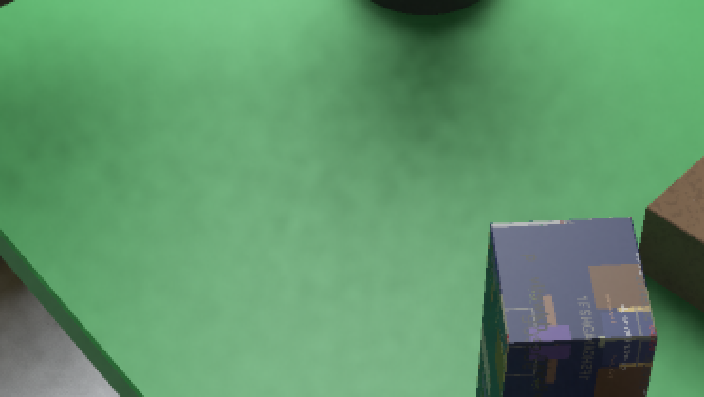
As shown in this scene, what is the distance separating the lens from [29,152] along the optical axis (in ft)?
4.125

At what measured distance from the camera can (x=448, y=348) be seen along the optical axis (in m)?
1.149

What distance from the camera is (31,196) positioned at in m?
1.231

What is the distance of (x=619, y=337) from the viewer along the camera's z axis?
869 millimetres

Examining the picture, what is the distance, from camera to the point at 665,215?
1.144 metres
